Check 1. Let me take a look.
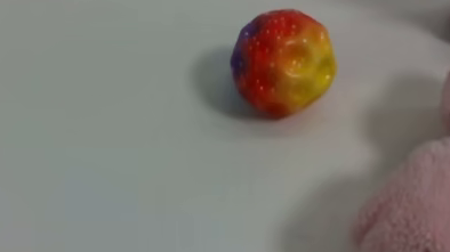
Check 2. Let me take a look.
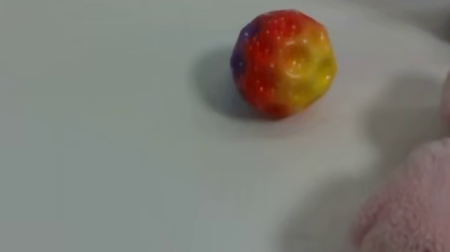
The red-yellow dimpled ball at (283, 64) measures 6.4 cm across.
